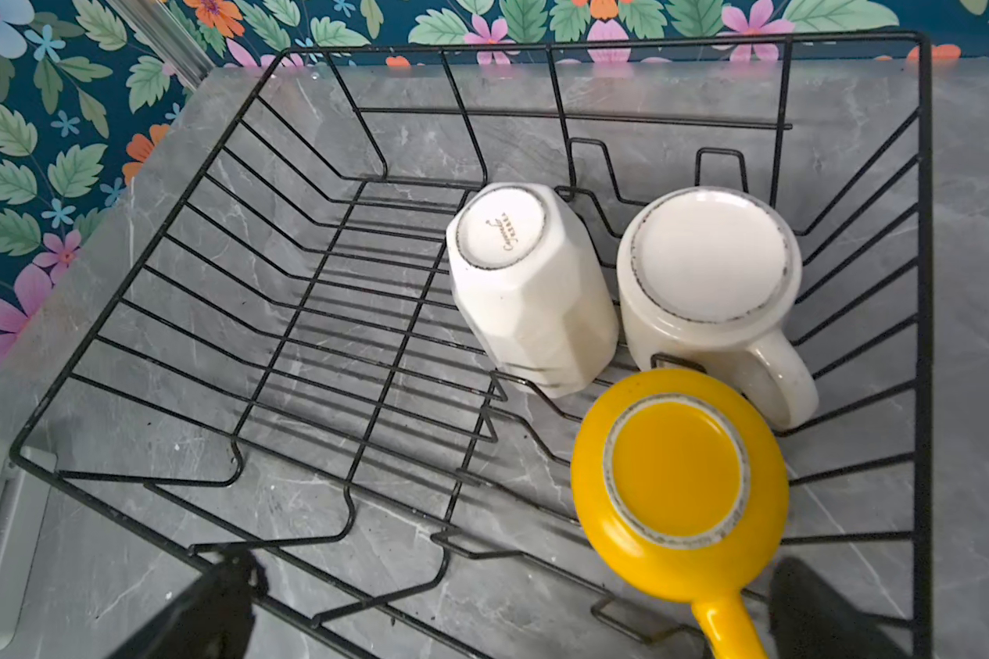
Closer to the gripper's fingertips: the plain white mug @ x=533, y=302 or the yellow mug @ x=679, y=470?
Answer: The yellow mug
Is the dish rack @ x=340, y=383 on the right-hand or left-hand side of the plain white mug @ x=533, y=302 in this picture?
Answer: Left
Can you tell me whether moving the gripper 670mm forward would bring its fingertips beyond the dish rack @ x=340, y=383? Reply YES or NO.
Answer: YES
